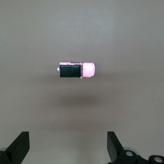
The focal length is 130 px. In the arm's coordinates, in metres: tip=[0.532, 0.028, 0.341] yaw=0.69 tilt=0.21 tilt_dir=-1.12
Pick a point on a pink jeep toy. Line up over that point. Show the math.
Pink jeep toy: pixel (78, 69)
Where the gripper would land: (78, 76)
Error right in the picture ≈ -0.001 m
Error up in the picture ≈ 0.021 m
Picture right, in the arm's axes = (cos(yaw), sin(yaw)) = (cos(0.69), sin(0.69)) = (0.771, 0.637)
Picture up, in the arm's axes = (-sin(yaw), cos(yaw)) = (-0.637, 0.771)
Move = error right * picture right + error up * picture up = -0.001 * (0.771, 0.637) + 0.021 * (-0.637, 0.771) = (-0.014, 0.016) m
Goal = tip + move = (0.532, 0.028) + (-0.014, 0.016) = (0.518, 0.044) m
Length of the move = sqrt((-0.014)^2 + 0.016^2) = 0.021 m
Lined up already (within 0.02 m)? 0.021 >= 0.02, so no
